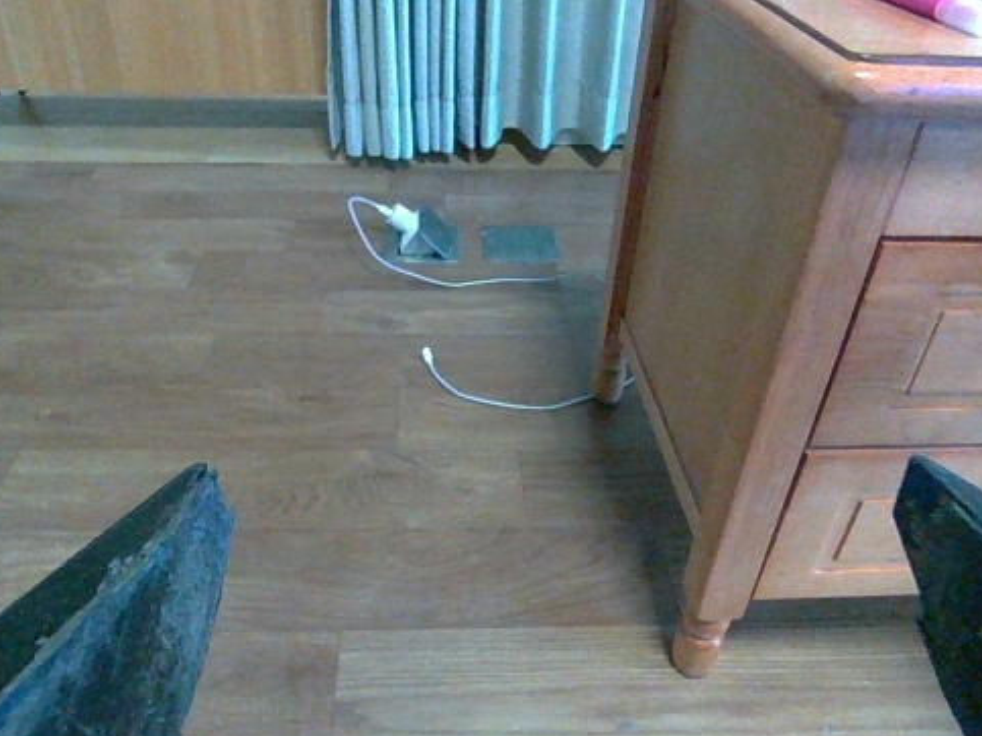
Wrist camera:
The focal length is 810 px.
How far apart are the fingertips and the pink marker? Reply in plain English.
The straight-line distance between the gripper tips and the pink marker is 0.434 metres.
